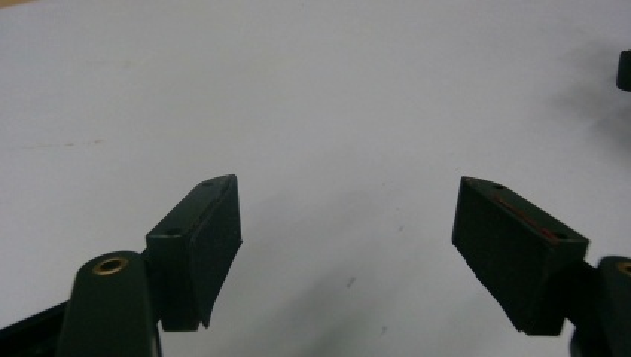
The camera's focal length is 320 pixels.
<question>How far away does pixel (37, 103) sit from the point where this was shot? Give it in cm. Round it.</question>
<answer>I'd estimate 19 centimeters.</answer>
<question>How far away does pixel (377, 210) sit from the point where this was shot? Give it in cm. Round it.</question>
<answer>I'd estimate 16 centimeters.</answer>
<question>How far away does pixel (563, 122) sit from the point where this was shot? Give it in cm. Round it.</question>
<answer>I'd estimate 20 centimeters.</answer>
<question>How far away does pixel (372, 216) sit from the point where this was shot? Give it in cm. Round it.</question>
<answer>I'd estimate 16 centimeters.</answer>
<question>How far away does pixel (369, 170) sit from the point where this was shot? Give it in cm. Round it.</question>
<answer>I'd estimate 17 centimeters.</answer>
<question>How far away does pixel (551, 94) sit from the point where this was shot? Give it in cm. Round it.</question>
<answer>I'd estimate 22 centimeters.</answer>
